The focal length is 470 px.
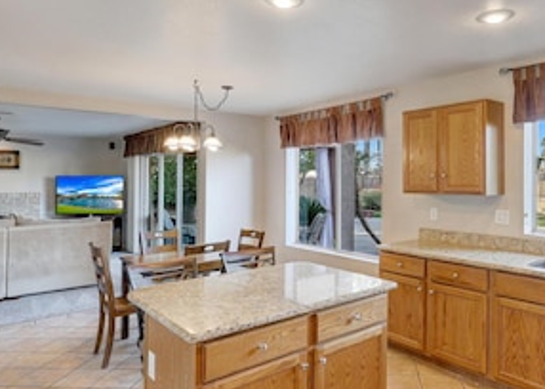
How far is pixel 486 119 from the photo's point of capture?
3.22 meters

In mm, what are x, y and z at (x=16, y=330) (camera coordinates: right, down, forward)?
(-2175, 1219, 4979)

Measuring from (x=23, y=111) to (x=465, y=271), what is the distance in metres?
5.67

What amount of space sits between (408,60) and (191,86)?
225 cm

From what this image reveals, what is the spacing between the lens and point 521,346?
8.68 ft

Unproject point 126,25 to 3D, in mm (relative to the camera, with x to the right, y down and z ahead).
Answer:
(-802, -1009, 3073)

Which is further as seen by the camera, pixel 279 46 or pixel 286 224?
pixel 286 224

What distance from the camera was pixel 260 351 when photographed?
2.01 meters

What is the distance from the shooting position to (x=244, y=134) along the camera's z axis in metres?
6.45

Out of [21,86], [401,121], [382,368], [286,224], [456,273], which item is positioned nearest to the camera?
[382,368]

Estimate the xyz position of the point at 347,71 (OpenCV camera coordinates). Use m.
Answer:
(0.66, -1.02, 3.83)

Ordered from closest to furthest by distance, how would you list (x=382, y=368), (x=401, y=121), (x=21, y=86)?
(x=382, y=368) → (x=401, y=121) → (x=21, y=86)

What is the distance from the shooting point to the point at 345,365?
2295 mm

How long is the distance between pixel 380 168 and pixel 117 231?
23.1 ft

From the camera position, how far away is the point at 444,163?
3.51m

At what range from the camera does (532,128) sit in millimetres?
3195

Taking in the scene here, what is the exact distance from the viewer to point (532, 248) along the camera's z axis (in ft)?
10.1

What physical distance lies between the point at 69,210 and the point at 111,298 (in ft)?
23.3

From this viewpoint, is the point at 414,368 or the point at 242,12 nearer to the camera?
the point at 242,12

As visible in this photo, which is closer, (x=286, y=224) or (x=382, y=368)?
(x=382, y=368)

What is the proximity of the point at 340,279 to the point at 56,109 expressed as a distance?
4417 mm

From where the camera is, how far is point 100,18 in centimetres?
297

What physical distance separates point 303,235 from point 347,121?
5.89 feet
